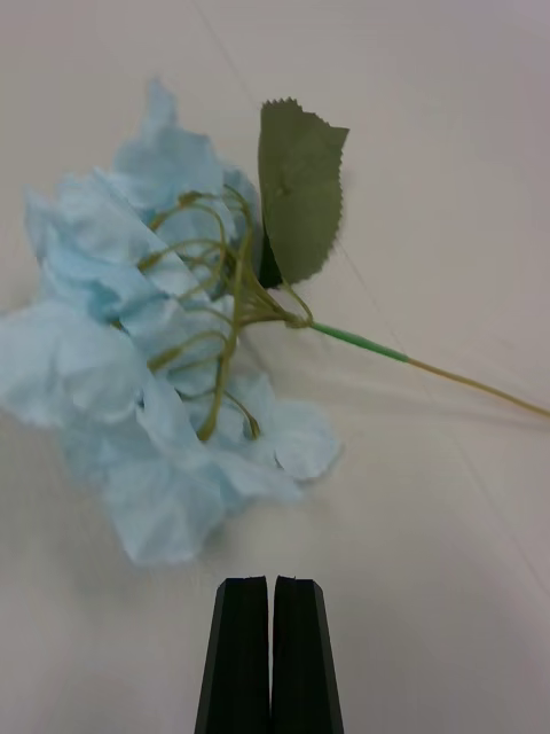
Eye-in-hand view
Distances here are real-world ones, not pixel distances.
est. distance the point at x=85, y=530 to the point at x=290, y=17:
37.6 cm
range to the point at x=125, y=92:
27.5 cm
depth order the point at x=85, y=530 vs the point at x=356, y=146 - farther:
the point at x=356, y=146
